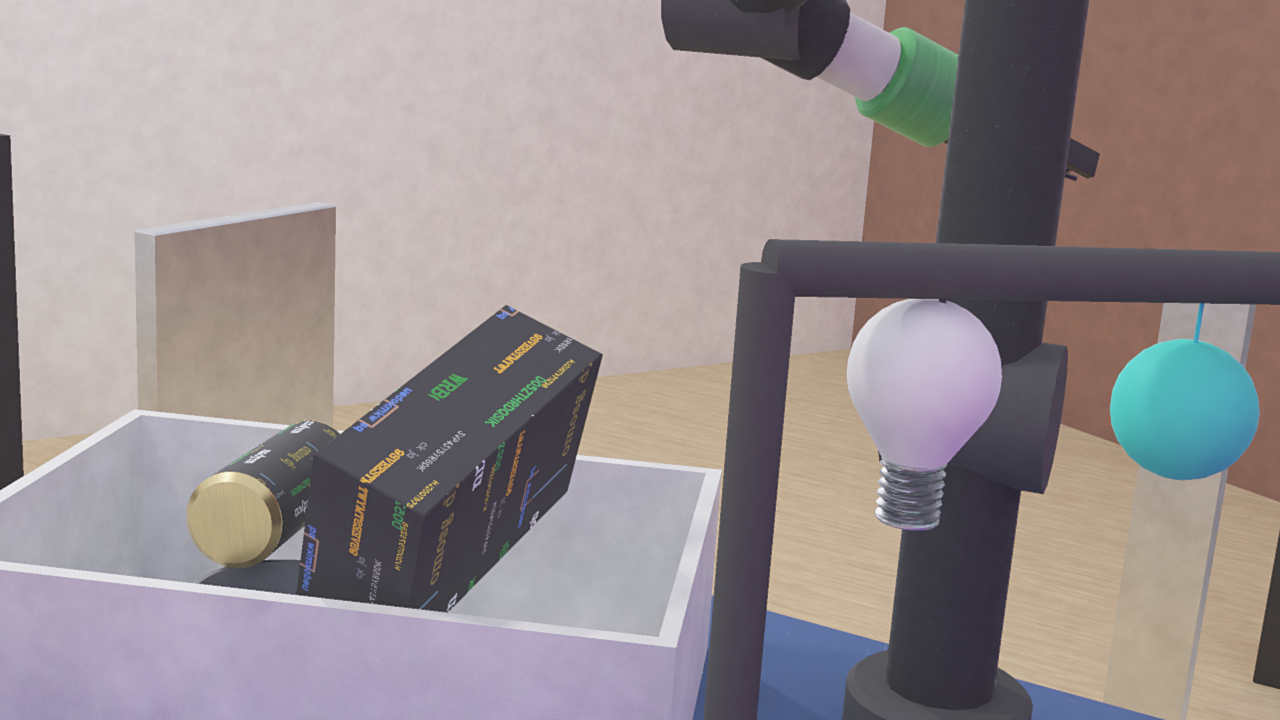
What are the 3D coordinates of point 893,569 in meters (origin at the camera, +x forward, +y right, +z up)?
(3.443, 0.569, -0.470)

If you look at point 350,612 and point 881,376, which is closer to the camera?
point 881,376

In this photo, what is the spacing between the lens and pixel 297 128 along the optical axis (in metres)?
4.12

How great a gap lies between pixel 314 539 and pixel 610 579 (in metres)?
0.27

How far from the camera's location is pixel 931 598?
0.83 meters

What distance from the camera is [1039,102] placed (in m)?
0.76

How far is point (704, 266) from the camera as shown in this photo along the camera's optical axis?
500.0 cm

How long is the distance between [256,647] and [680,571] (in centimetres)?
21.2

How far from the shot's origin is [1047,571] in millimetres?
3491

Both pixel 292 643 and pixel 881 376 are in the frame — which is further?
pixel 292 643

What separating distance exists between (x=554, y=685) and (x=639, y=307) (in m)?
4.20

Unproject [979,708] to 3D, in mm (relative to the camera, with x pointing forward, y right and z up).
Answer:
(842, 186, -191)

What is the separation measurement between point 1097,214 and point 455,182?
6.162 feet

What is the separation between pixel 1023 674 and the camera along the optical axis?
296.0cm

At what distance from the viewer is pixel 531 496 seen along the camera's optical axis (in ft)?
2.71

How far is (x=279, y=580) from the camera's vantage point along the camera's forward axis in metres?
0.84

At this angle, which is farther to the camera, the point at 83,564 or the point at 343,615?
the point at 83,564
